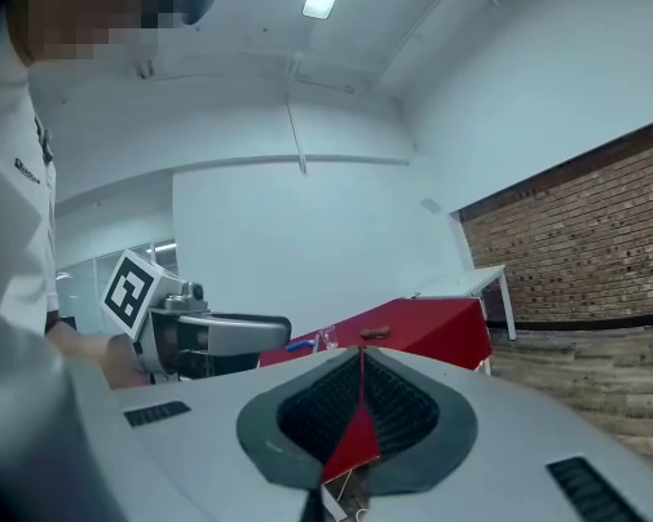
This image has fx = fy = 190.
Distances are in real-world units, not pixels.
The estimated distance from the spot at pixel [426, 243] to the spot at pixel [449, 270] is forty centimetres.
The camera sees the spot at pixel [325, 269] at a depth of one hundred fifty centimetres.
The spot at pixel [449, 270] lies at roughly one hundred eighty-one centimetres from the camera.
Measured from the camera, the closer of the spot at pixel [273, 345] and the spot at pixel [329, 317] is the spot at pixel [273, 345].
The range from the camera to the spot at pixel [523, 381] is eighty centimetres.
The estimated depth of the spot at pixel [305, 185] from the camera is one hundred fifty-eight centimetres.
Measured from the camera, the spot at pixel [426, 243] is one hundred eighty-three centimetres away.
